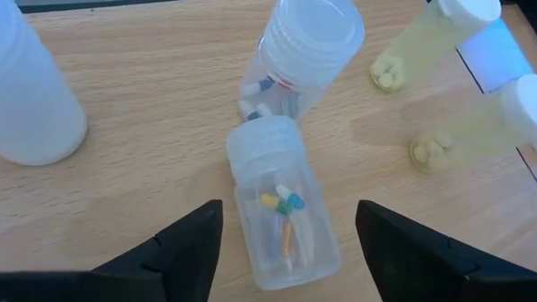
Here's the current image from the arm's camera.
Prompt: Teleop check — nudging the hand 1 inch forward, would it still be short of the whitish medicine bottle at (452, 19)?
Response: Yep.

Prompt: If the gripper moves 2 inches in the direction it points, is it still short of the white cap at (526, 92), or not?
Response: Nope.

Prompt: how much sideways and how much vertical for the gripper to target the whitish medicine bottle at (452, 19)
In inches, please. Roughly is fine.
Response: Right 3 inches and up 3 inches.

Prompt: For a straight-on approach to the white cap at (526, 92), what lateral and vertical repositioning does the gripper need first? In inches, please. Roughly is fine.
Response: Right 4 inches and up 2 inches.

